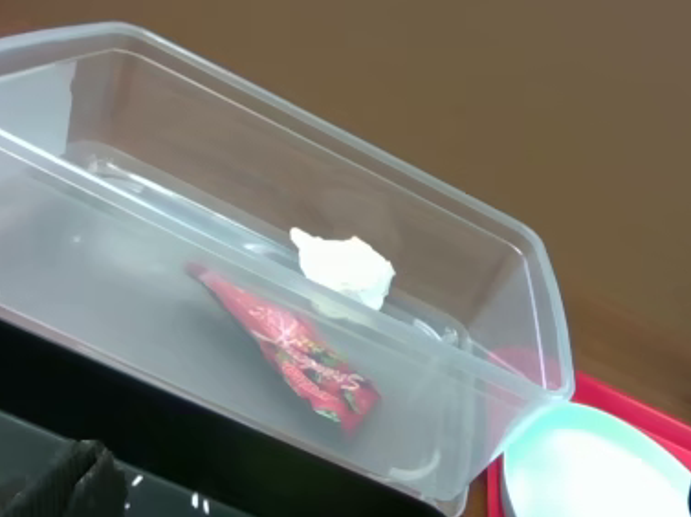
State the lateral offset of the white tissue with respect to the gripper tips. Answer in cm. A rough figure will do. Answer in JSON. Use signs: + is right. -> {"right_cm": -4}
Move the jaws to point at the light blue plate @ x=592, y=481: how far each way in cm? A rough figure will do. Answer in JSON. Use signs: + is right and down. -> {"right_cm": 12, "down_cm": 22}
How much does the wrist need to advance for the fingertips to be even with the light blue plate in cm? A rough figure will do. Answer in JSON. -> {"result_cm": 21}
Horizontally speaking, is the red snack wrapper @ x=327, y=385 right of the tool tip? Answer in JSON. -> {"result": false}
